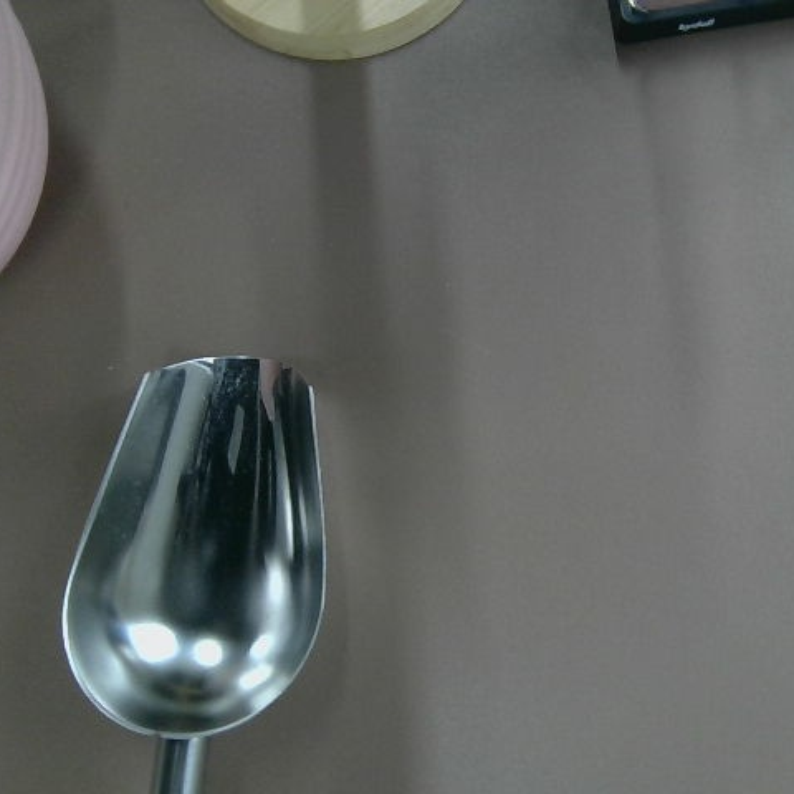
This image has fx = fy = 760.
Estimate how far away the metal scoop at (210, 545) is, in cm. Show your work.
Real size ~ 14.6 cm
Edge pixels: (153, 733), (267, 361)
Size in pixels = sqrt((267 - 153)**2 + (733 - 361)**2) = 389 px
Depth = focal length * real size / size in pixels = 760 * 14.6 / 389 = 28.5 cm
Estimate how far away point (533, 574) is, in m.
0.320
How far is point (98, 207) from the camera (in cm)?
33.0
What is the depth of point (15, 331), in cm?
32.6
